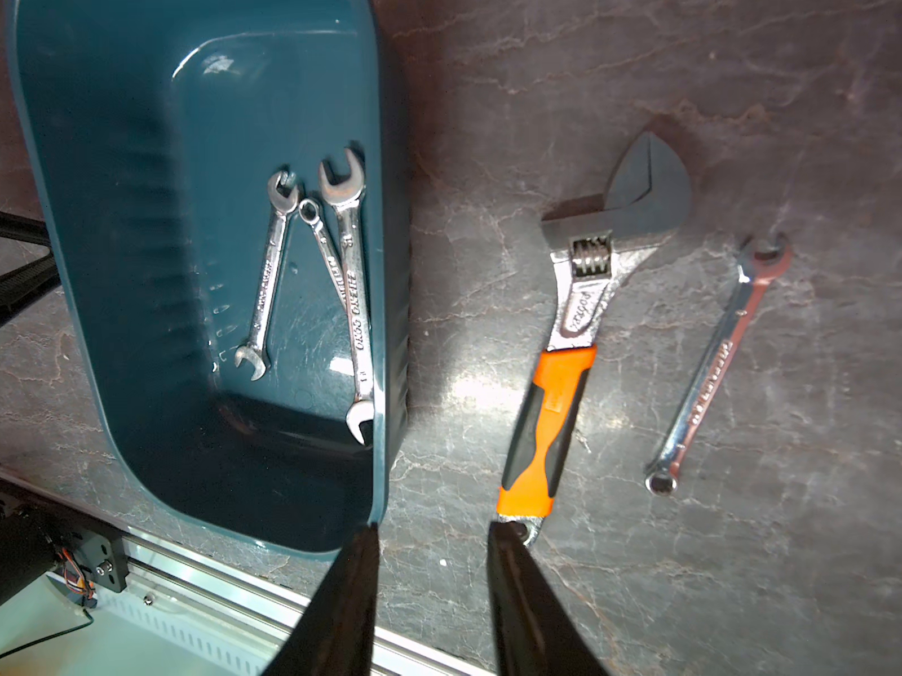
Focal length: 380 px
the small silver wrench at (759,266) from gripper fingertips:
165 mm.
the teal storage box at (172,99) from gripper fingertips:
243 mm.
the thin silver wrench at (341,195) from gripper fingertips:
156 mm.
